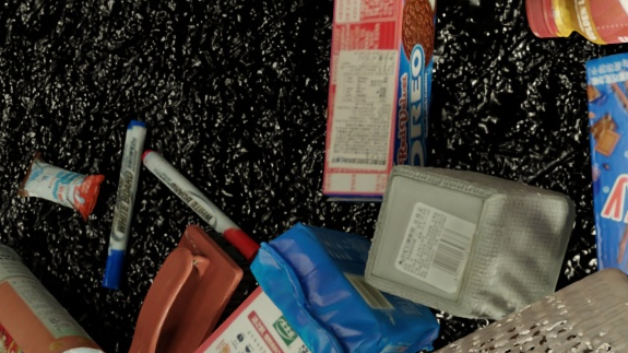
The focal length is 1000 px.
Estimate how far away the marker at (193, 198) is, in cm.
81.9
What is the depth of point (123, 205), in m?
0.855
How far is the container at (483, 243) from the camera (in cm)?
63.9
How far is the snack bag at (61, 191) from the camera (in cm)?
89.8
